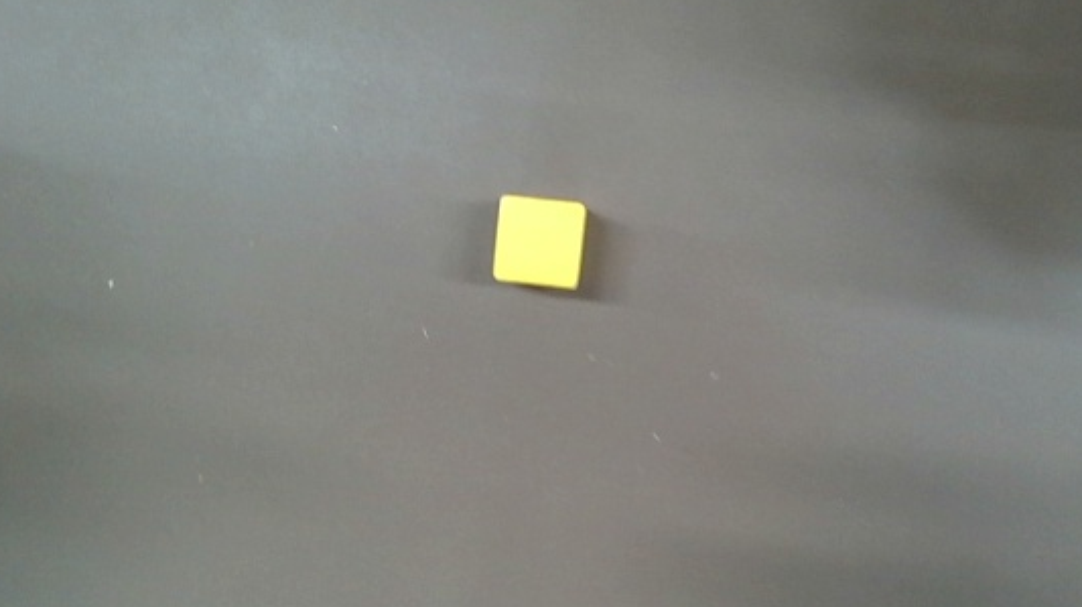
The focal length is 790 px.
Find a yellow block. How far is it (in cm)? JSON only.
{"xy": [541, 230], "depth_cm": 46.4}
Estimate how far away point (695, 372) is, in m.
0.508
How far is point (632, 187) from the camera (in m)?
0.493
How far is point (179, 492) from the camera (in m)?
0.551
